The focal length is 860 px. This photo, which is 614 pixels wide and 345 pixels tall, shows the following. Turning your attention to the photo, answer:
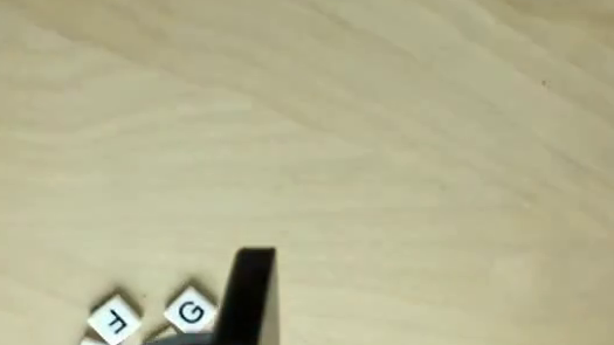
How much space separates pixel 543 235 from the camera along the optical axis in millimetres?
423

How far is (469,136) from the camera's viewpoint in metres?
0.411

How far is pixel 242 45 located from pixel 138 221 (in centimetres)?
9.8

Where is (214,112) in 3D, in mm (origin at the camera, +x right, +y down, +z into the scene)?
(-43, -28, 404)

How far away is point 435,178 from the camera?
0.415m

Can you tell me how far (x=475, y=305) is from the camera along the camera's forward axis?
43.0 cm

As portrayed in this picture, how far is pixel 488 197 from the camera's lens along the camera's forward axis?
418mm

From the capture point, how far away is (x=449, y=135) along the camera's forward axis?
16.16 inches

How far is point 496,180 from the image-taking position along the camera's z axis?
0.416m

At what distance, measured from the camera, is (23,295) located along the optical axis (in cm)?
41.9

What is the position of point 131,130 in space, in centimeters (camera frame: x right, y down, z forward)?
(-8.1, -2.0, 40.4)

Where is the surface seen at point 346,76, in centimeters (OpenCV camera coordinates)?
(1.9, -4.5, 40.2)

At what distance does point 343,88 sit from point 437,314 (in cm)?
12.4

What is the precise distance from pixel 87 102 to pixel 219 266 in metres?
0.099

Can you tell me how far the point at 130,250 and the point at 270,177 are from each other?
0.076 m

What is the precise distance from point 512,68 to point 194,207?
16.6 centimetres

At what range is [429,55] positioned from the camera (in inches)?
15.81

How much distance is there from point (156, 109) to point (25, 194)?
0.073 meters
